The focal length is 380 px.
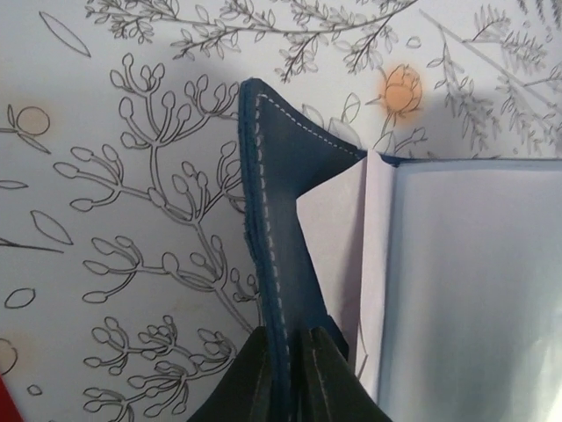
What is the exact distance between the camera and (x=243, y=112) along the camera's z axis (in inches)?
4.12

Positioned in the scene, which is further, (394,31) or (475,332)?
(394,31)

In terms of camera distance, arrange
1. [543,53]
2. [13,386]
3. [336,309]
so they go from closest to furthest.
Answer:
[13,386], [336,309], [543,53]

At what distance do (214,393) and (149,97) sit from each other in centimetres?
7.6

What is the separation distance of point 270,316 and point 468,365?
62mm

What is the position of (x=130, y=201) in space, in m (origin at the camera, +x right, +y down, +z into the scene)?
(-0.039, -0.002, 0.099)

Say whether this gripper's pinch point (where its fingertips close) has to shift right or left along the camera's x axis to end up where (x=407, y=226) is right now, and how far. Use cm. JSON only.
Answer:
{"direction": "right", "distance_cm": 3.7}

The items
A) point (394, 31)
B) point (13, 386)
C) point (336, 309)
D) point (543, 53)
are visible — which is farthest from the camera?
point (543, 53)

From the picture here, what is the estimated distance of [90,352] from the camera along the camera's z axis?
3.68 inches

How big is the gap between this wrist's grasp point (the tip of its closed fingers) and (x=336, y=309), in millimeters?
23

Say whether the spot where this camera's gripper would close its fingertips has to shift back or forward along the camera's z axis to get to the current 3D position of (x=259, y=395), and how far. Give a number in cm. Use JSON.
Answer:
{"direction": "back", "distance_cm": 3.0}

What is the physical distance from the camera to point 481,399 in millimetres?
104

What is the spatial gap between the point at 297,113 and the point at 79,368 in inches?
3.53

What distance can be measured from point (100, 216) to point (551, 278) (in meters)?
0.121

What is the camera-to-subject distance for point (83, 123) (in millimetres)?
95

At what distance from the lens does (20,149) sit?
0.292 feet

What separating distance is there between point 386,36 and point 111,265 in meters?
0.118

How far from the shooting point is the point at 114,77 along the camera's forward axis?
9.8 cm

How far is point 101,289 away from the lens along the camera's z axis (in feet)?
0.312

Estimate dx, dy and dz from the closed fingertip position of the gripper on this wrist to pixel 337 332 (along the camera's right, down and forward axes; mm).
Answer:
(14, 2, 17)

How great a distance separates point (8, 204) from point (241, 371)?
6.6 cm

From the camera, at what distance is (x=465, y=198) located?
0.365 feet

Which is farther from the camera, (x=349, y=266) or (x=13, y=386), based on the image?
(x=349, y=266)

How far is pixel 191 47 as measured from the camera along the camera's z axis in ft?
0.349

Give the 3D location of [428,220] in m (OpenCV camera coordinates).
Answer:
(0.045, 0.003, 0.115)

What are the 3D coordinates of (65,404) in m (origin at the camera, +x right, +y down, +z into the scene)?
(-0.052, 0.046, 0.091)
